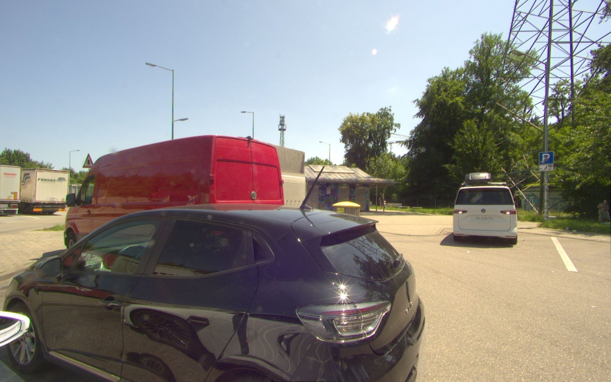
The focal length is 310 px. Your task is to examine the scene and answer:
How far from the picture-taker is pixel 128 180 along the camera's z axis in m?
6.42

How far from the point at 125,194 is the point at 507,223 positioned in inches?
413

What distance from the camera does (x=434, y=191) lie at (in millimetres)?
51853

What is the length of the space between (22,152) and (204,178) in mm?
87006

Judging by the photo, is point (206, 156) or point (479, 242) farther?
point (479, 242)

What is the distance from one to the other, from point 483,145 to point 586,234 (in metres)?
21.1

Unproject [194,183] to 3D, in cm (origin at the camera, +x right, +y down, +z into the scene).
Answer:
(-182, -22, 512)

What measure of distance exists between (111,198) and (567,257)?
11.1 meters

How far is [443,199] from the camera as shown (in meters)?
50.0

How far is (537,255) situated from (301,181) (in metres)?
6.68

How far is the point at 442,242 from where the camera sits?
10.9 metres

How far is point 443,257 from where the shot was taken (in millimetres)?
8041

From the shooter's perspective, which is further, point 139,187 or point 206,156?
point 139,187

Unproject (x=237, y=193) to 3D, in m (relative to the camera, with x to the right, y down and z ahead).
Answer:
(-1.15, -0.05, 5.26)

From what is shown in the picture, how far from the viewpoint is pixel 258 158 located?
18.7ft

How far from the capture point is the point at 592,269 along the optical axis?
662 cm

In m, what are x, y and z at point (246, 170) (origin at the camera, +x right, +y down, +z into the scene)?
(-1.04, -0.45, 5.45)

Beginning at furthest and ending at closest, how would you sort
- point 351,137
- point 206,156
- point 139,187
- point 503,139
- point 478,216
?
1. point 351,137
2. point 503,139
3. point 478,216
4. point 139,187
5. point 206,156

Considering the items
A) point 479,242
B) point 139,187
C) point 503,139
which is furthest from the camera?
point 503,139

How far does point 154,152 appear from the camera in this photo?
592 cm

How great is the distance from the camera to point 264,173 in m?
5.80

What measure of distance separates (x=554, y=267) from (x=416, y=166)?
45486 mm

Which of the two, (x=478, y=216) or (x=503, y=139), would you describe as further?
(x=503, y=139)
